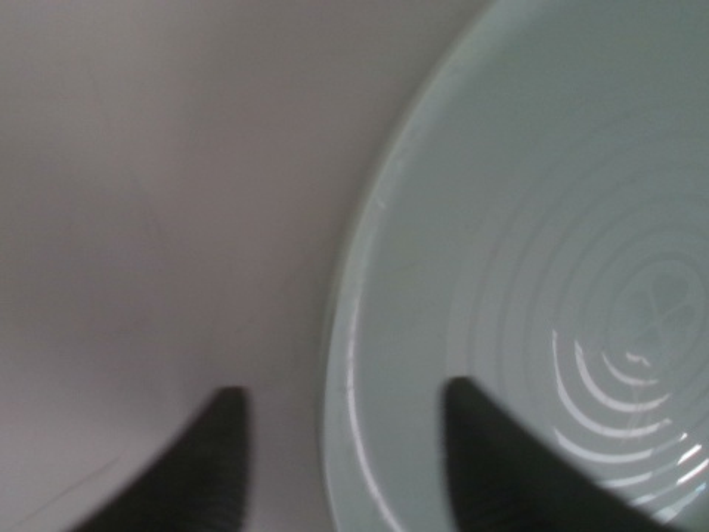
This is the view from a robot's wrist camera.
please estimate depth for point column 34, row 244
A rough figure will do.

4 inches

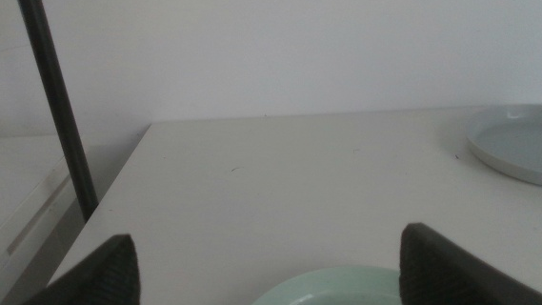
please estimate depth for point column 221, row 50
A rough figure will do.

24 inches

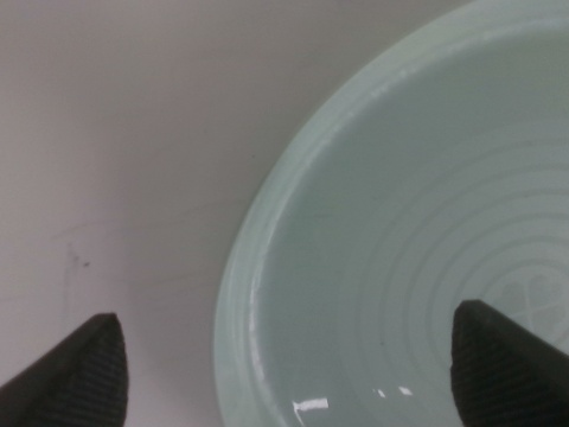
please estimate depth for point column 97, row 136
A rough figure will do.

5 inches

